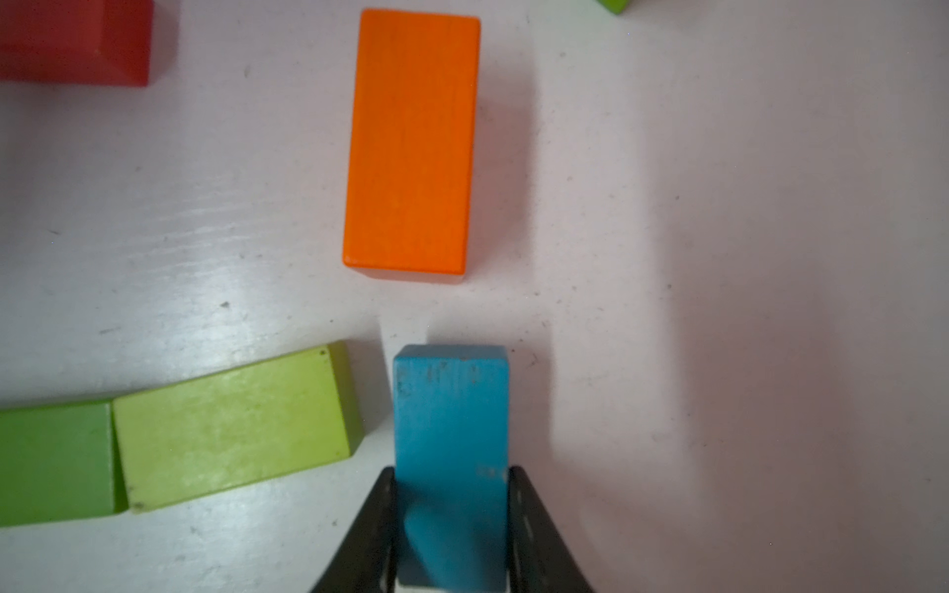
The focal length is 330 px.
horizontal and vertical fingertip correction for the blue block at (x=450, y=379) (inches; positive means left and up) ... [0.1, 1.3]
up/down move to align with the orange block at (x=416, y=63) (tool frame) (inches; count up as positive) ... 3.9
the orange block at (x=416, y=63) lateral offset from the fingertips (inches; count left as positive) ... 0.4
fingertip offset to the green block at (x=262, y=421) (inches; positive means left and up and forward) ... [2.1, 0.7, 0.1]
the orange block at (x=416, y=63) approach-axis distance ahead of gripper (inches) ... 1.3
